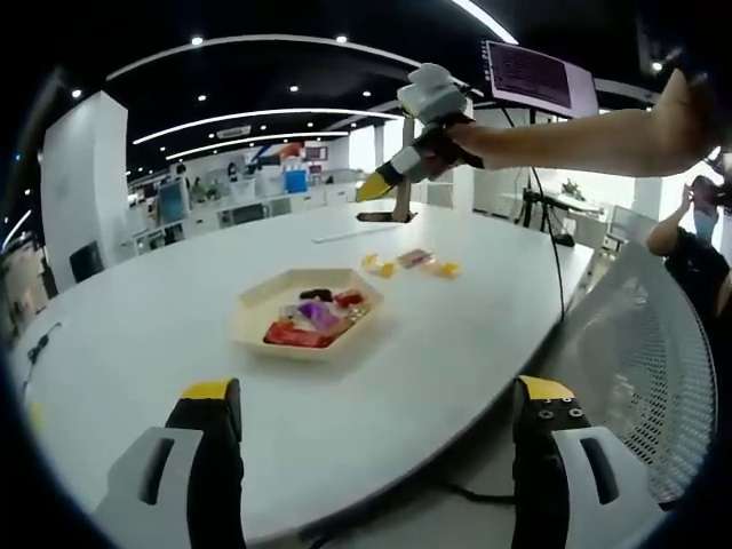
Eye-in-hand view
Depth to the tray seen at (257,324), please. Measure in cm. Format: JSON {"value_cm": 30.0}
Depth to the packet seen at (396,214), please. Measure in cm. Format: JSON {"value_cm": 29.5}
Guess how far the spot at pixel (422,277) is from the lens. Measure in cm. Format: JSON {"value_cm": 44.0}
